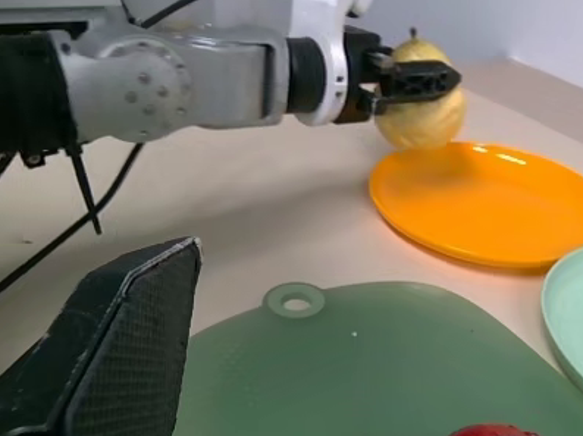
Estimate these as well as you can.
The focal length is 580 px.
Prompt: What's the range from the camera to the point at (184,99)?
Response: 31.3cm.

Prompt: Please tell me the depth of the point at (257,275) as seen from the camera.
Response: 38.0cm.

Prompt: Estimate the true distance between the point at (121,28) and the point at (257,275).
Response: 16.6cm.

Prompt: Between the point at (306,213) and the point at (570,404), what's closest to the camera?
Response: The point at (570,404).

Prompt: distance from camera to the point at (121,28)?
Response: 30.2cm.

Prompt: The point at (551,141) and the point at (514,228): which of them is farther from the lens?
Response: The point at (551,141).

